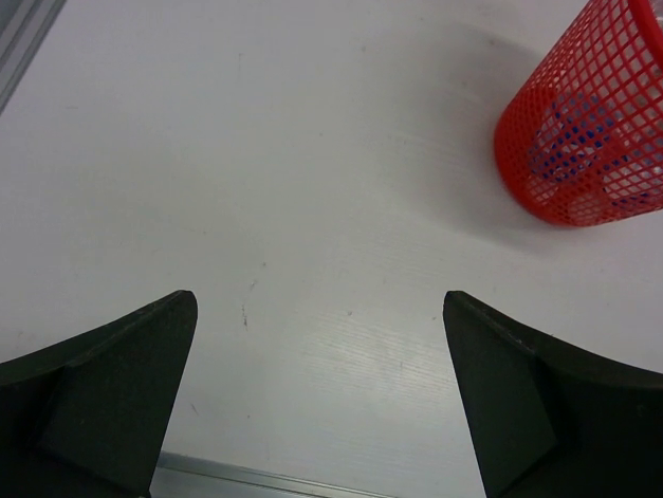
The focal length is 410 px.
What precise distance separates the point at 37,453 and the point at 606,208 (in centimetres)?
46.8

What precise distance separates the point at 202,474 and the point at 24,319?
18.8 cm

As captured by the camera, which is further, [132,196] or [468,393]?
[132,196]

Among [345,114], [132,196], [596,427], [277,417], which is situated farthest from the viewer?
[345,114]

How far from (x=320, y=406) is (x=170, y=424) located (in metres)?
0.123

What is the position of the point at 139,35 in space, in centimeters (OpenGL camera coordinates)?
(-19.7, 21.8, -42.2)

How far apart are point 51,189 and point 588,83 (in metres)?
0.468

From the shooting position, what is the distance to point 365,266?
0.400 m

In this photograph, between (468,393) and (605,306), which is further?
(605,306)

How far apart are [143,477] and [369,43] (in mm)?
486

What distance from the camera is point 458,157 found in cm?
46.1

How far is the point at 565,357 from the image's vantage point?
84 millimetres

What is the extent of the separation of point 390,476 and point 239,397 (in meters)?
0.147

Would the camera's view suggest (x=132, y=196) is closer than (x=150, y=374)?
No

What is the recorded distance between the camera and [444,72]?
0.492m

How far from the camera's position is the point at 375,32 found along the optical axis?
0.488 metres

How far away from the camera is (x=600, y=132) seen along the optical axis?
34.7cm

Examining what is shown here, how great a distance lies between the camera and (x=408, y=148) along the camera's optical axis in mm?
450

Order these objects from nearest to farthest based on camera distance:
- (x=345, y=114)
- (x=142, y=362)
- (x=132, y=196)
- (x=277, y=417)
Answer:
(x=142, y=362) < (x=277, y=417) < (x=132, y=196) < (x=345, y=114)

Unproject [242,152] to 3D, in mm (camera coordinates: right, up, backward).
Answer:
(-87, 95, -408)

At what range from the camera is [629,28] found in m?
0.294

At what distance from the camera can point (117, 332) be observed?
0.338 ft

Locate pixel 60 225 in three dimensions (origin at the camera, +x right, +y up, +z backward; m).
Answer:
(-0.232, 0.020, -0.353)
